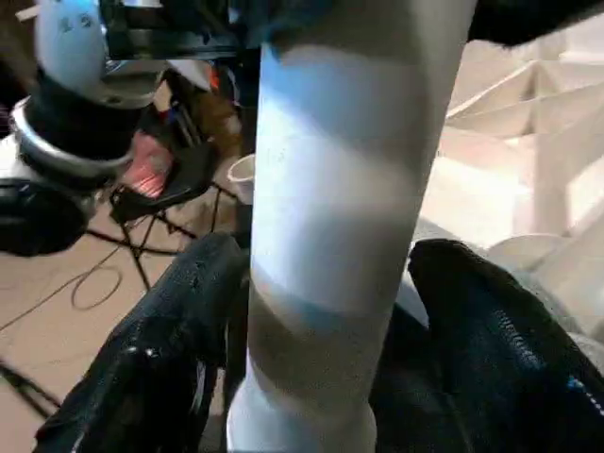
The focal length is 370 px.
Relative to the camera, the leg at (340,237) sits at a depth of 80 mm.
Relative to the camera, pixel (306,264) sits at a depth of 83 mm.
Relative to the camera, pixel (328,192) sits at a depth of 77 mm.
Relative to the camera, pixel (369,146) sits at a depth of 72 mm.
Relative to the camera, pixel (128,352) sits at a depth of 61 mm.
